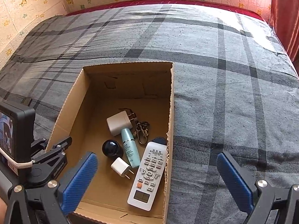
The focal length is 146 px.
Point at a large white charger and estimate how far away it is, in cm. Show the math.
Location: (119, 123)
Edges: (108, 128), (129, 118)
Size in the image = sqrt((129 - 108)^2 + (128 - 118)^2) = 23 px
Physical size ≈ 5.0 cm
Depth = focal length * physical size / size in the image = 146 * 5.0 / 23 = 31.7 cm
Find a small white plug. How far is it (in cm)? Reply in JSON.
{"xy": [120, 166], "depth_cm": 25.6}
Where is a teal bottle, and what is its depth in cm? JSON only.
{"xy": [129, 150], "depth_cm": 27.5}
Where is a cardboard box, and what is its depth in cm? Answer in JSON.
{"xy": [170, 112], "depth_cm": 21.5}
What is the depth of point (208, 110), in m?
0.336
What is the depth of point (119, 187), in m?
0.258
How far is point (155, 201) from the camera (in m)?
0.237
